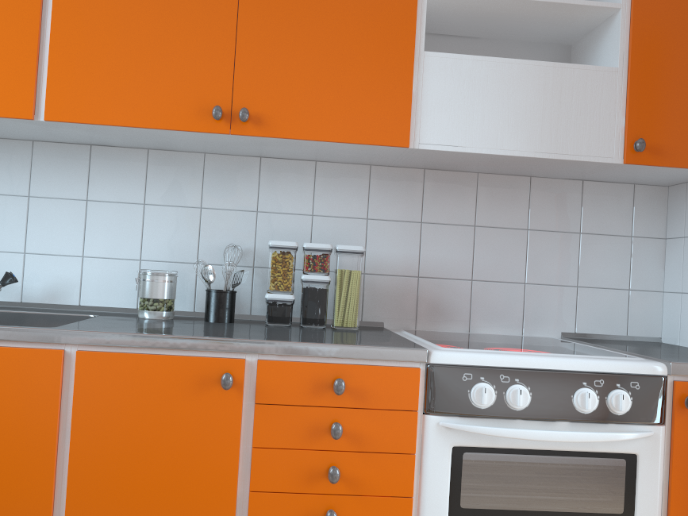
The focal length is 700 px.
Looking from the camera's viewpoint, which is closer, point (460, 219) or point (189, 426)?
point (189, 426)

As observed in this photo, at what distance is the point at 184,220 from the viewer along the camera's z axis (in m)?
2.33

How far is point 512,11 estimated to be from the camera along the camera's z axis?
2202 mm

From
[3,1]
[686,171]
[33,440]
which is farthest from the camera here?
[686,171]

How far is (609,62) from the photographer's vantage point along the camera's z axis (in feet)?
7.20

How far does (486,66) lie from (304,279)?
0.84m

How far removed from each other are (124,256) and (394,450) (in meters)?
1.14

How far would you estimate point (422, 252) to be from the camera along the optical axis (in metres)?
2.41

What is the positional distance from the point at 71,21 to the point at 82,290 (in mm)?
847

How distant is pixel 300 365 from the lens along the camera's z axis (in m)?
1.69

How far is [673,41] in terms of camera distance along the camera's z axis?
7.02ft

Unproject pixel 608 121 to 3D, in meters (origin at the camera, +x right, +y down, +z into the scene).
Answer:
(0.79, -0.41, 2.12)

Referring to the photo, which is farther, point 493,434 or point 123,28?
point 123,28

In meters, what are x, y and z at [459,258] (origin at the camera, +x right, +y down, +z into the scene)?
(0.40, 0.00, 2.42)

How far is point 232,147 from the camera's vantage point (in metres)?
2.21

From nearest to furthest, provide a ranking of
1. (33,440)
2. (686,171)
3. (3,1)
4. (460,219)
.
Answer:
(33,440) < (3,1) < (686,171) < (460,219)

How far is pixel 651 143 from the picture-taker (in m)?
2.13

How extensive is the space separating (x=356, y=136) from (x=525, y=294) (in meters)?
0.86

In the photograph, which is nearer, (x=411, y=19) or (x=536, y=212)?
(x=411, y=19)

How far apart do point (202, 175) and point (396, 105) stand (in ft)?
2.33

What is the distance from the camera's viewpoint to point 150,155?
7.62 ft

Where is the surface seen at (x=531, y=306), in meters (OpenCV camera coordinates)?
(0.65, 0.17, 2.45)

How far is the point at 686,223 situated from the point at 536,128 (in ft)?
2.27
